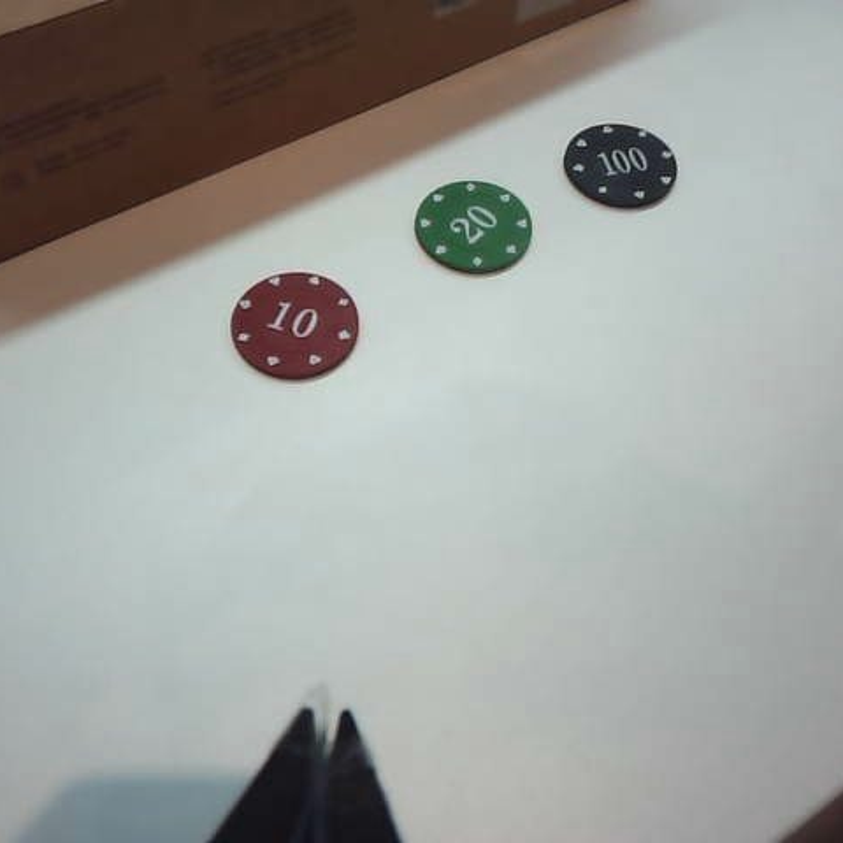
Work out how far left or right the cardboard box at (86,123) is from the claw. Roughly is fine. 8 centimeters left.
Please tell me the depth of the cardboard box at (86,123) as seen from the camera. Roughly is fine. 23 centimeters.
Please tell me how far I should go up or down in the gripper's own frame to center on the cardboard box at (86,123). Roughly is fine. 4 centimeters up.
